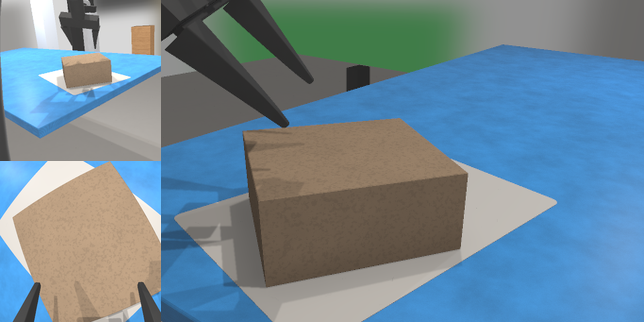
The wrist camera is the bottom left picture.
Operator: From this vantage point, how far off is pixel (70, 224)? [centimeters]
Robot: Approximately 19.5 cm.
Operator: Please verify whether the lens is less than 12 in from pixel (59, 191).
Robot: Yes
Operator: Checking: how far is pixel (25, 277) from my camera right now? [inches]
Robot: Roughly 12.0 in.
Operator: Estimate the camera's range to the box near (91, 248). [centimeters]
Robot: Around 18.4 cm.
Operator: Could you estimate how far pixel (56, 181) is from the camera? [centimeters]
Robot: 31.2 cm or so.
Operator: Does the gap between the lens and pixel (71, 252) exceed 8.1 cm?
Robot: Yes
